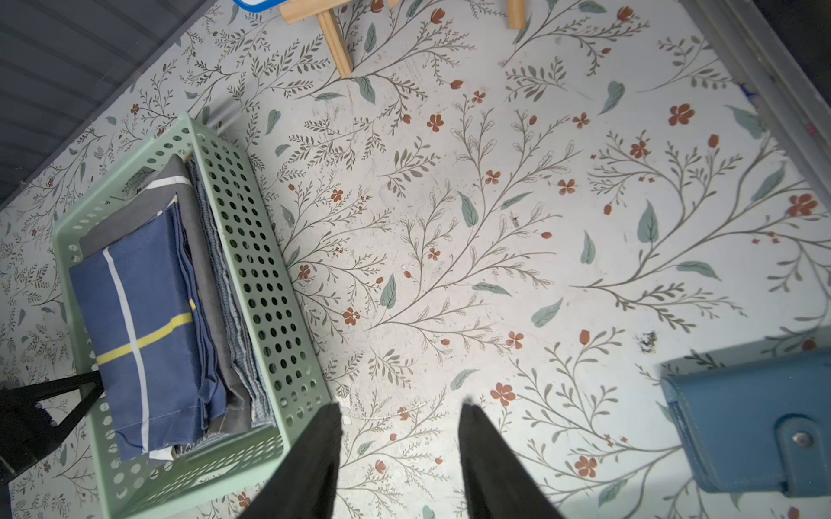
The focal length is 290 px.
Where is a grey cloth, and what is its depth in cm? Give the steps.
Position in the image: (235, 325)
Edge pixels: (186, 164), (264, 425)
Span in pixels = √((264 − 186)² + (425 − 164)²) = 272 px
Actual span ≈ 27.8 cm
Distance from the camera = focal length × actual span / span in pixels = 290 × 27.8 / 272 = 29.6 cm
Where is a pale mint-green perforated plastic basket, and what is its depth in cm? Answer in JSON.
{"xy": [143, 489], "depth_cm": 32.4}
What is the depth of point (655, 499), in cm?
22.6
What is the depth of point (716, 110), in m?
0.23
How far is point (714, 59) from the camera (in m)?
0.23
